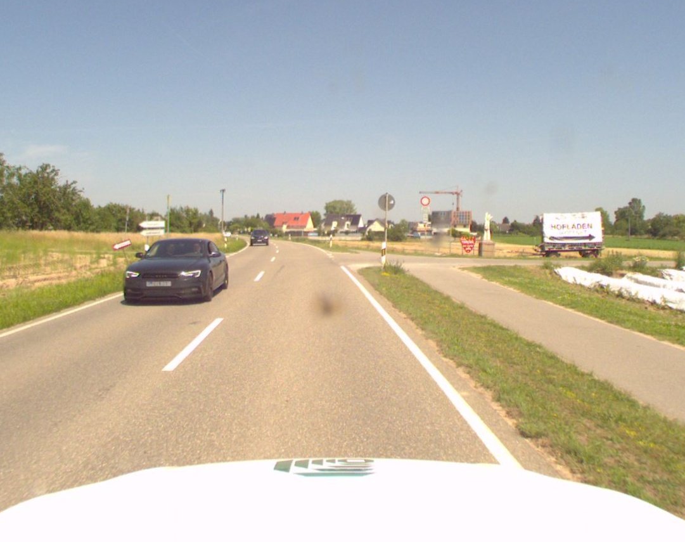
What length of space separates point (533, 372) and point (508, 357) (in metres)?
0.68

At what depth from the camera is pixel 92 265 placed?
2888 centimetres

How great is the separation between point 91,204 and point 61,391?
226 feet

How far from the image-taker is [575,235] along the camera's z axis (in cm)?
3927

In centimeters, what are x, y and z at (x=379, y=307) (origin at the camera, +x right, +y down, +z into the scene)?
(69, 66, 1198)

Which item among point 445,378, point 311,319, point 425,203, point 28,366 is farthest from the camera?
point 425,203

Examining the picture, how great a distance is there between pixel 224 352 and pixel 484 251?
111 feet

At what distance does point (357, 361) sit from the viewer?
23.5 ft

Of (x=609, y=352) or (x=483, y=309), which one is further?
(x=483, y=309)

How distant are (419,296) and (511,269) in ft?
42.0

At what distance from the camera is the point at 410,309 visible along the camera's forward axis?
1138 centimetres

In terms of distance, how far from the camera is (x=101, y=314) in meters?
11.3

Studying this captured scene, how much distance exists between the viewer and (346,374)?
6.46 meters

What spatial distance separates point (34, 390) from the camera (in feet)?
19.4

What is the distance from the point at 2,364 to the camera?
278 inches

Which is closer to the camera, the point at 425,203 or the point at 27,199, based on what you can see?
the point at 425,203

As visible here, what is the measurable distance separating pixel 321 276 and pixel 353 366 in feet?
41.2

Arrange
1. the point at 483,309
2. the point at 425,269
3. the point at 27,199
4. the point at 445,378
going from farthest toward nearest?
the point at 27,199
the point at 425,269
the point at 483,309
the point at 445,378

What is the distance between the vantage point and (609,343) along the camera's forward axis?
9734mm

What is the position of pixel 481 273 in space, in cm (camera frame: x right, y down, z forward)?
(528, 4, 2402)

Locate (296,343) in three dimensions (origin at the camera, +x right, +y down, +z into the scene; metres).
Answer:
(-0.63, 0.93, 8.18)

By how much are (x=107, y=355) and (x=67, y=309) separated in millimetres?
5184

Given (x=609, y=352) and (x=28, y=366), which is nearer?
(x=28, y=366)
